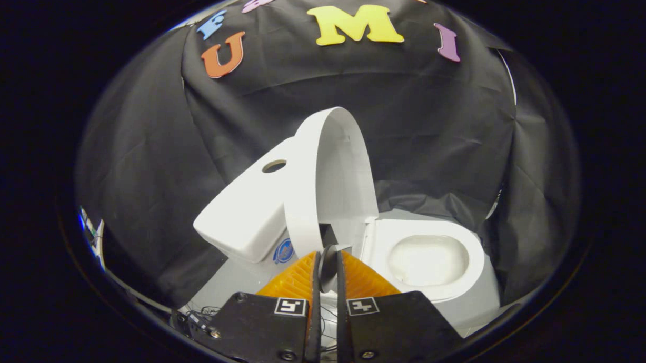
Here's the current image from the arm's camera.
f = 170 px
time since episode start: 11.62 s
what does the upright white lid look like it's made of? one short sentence It looks like smooth white plastic.
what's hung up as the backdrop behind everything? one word cloth
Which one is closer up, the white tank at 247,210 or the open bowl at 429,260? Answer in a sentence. Pretty sure it's the white tank.
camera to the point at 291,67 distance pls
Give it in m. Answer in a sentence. I'd say 0.610 m.
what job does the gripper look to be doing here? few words moving a toilet lid
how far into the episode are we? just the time 11.62 s
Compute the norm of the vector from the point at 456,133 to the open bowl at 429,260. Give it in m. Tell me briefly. Around 0.756 m.
